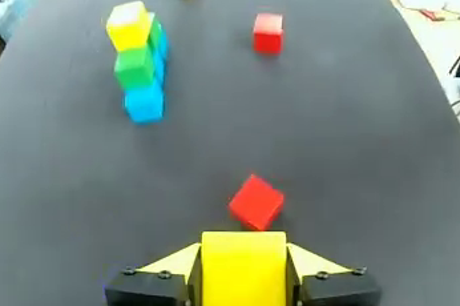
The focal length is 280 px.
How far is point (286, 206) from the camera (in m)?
0.229
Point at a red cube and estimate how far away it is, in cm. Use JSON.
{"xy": [258, 202], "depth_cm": 20.3}
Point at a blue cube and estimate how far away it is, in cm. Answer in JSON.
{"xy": [145, 101], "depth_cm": 24.9}
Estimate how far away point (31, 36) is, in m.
0.372
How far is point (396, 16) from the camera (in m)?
0.339
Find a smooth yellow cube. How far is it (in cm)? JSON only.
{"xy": [243, 262], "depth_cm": 10.4}
